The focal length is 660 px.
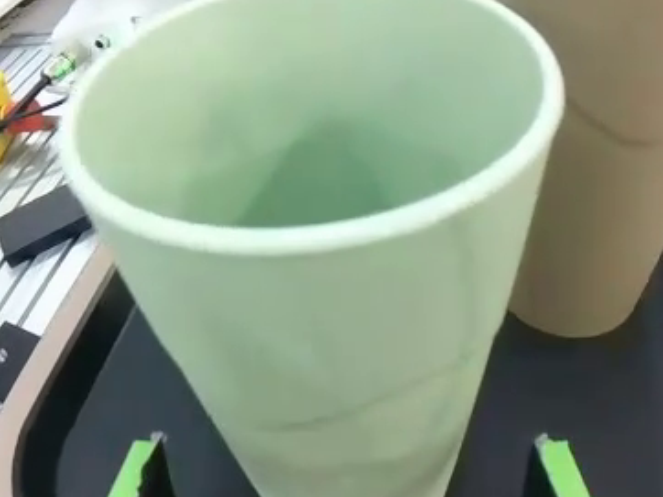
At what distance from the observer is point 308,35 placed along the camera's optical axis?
14.4 cm

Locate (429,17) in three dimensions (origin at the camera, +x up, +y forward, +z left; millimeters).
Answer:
(49, 133, -21)

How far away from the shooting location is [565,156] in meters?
0.191

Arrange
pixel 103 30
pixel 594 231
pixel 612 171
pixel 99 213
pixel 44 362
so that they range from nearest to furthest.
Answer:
pixel 99 213 < pixel 612 171 < pixel 594 231 < pixel 44 362 < pixel 103 30

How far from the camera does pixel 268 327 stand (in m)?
0.094

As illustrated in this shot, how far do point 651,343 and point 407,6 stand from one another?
18.7cm

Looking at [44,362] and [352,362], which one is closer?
[352,362]

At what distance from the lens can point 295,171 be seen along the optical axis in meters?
0.165

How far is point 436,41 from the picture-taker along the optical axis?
0.438 ft

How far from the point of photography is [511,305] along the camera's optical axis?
26.4 cm

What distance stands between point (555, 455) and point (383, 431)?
3.5cm

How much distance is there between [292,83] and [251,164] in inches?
0.89

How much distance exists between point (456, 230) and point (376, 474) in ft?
0.251

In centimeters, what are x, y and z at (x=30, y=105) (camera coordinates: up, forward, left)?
(15.2, 62.7, 31.3)

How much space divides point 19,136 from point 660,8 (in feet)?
2.281

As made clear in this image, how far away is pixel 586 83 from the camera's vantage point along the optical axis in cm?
16.7

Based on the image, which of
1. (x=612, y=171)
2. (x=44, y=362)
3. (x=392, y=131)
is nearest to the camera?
(x=392, y=131)

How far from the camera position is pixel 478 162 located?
0.138m

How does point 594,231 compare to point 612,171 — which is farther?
point 594,231

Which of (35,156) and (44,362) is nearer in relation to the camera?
(44,362)

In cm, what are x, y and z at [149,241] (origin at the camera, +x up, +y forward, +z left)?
(0.1, 8.7, 2.5)

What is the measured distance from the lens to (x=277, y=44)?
0.145 meters

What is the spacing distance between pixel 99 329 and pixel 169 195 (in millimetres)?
152
